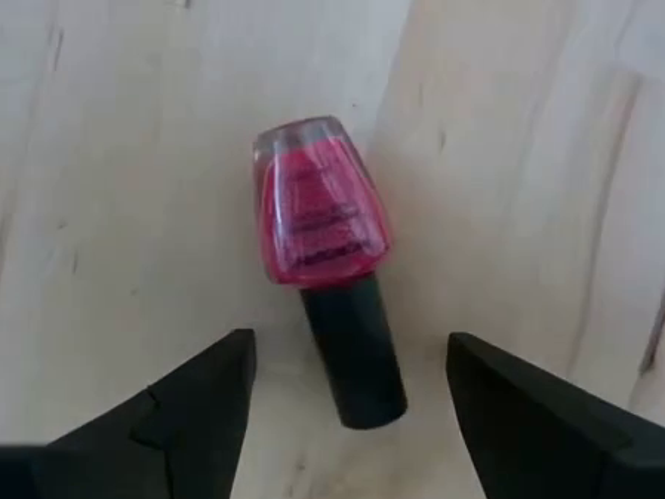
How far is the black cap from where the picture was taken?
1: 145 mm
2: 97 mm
2
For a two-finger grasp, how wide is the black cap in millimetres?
15 mm
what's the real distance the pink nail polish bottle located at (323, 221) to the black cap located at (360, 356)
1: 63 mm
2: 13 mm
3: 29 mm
3
